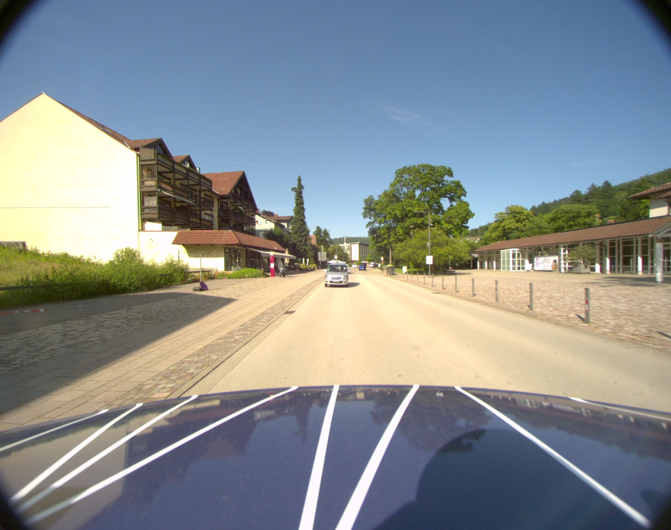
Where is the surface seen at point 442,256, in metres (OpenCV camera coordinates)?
(11.86, -1.26, 26.39)

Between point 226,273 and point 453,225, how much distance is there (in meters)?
32.9

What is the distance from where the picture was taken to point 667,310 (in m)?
7.12

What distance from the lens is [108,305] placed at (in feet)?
31.1

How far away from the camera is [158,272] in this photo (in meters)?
16.6

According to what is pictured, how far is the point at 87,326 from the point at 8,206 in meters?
31.6

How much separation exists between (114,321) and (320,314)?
6.04 meters

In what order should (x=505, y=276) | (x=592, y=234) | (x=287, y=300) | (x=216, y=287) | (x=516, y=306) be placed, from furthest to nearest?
(x=592, y=234), (x=505, y=276), (x=216, y=287), (x=287, y=300), (x=516, y=306)

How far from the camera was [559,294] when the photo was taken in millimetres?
10980

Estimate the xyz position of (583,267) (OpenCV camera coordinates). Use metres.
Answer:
(23.54, 0.01, 22.44)

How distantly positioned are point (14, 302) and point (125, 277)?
387 cm

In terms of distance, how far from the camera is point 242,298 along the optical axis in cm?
1143

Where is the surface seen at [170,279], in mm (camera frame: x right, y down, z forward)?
(-12146, 845, 17174)

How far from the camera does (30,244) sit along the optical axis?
23338 mm

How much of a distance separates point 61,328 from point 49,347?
5.78ft

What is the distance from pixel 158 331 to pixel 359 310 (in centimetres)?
589

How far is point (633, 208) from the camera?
79703 millimetres

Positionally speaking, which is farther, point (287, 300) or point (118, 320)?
point (287, 300)

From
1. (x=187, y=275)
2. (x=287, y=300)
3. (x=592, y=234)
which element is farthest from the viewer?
(x=592, y=234)

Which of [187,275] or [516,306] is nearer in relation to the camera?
[516,306]

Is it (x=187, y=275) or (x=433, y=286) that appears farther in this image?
(x=187, y=275)

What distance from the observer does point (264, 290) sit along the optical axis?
1442cm

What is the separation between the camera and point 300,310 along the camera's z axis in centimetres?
909
